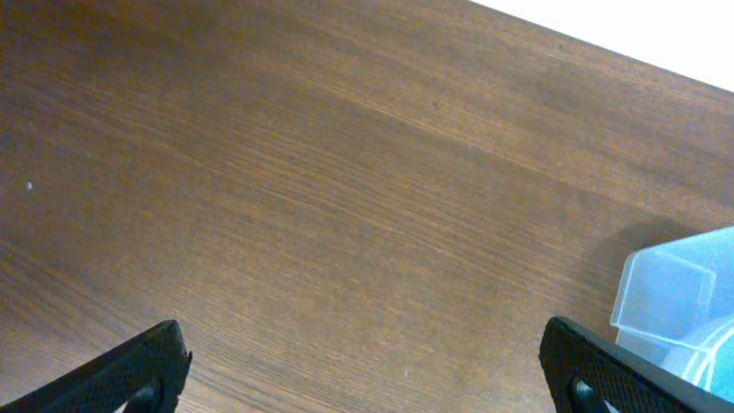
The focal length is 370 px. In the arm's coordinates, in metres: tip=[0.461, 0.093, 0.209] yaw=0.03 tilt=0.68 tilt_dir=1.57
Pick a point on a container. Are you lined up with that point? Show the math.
Container: pixel (673, 304)
Where the gripper would land if lowered straight down: (360, 308)
Error right in the picture: about 0.260 m
Error up in the picture: about 0.004 m
Picture right, in the arm's axes = (cos(yaw), sin(yaw)) = (cos(0.03), sin(0.03)) = (1.000, 0.030)
Picture up, in the arm's axes = (-sin(yaw), cos(yaw)) = (-0.030, 1.000)
Move = error right * picture right + error up * picture up = 0.260 * (1.000, 0.030) + 0.004 * (-0.030, 1.000) = (0.260, 0.012) m
Goal = tip + move = (0.461, 0.093) + (0.260, 0.012) = (0.721, 0.105) m
Distance to move = sqrt(0.260^2 + 0.012^2) = 0.260 m
Lined up (within 0.02 m)? 0.260 >= 0.02, so no
